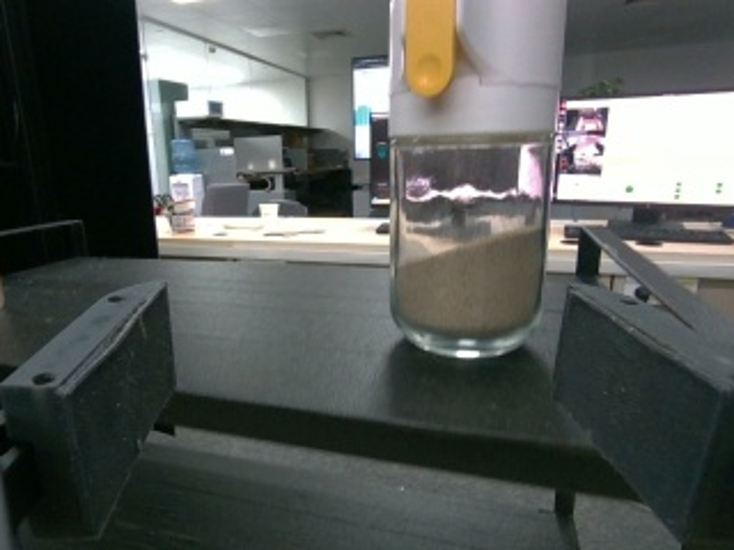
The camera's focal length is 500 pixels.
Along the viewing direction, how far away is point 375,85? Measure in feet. 13.8
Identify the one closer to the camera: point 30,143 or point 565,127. point 30,143
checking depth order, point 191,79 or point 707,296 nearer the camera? point 707,296
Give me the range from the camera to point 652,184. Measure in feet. 5.7
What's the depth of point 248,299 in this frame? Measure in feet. 1.0
